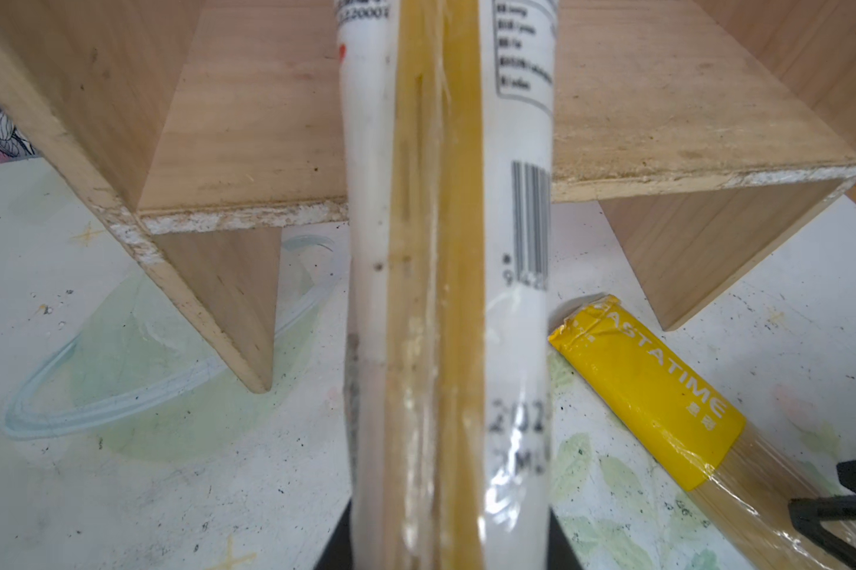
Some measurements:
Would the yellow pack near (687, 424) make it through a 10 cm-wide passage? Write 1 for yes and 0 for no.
1
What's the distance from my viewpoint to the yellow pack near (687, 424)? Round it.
32 cm
